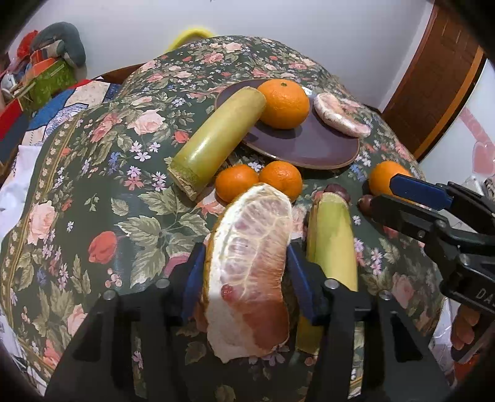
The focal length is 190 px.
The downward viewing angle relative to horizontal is 53°.
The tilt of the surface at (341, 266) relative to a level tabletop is 3°.
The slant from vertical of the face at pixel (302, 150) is 80°.
